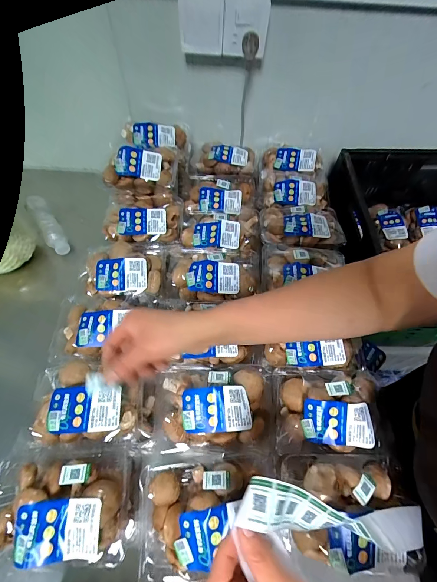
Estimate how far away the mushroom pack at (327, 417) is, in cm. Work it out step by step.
Edges: (276, 416), (378, 416)
Actual size: about 15.5 cm
Size in pixels = 378 - 276 = 102 px
Focal length: about 280 px
Distance from the camera = focal length * actual size / size in pixels = 280 * 15.5 / 102 = 42.5 cm
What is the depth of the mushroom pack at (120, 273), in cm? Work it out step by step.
Edges: (84, 270), (165, 270)
Actual size: about 16.1 cm
Size in pixels = 165 - 84 = 81 px
Distance from the camera = focal length * actual size / size in pixels = 280 * 16.1 / 81 = 55.7 cm
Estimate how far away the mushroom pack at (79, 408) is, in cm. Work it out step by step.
Edges: (35, 401), (154, 401)
Actual size: about 17.9 cm
Size in pixels = 154 - 35 = 119 px
Distance from the camera = focal length * actual size / size in pixels = 280 * 17.9 / 119 = 42.1 cm
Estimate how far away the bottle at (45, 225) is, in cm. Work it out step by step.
Edges: (31, 195), (64, 255)
Actual size: about 17.2 cm
Size in pixels = sqrt((64 - 31)^2 + (255 - 195)^2) = 68 px
Distance from the camera = focal length * actual size / size in pixels = 280 * 17.2 / 68 = 70.8 cm
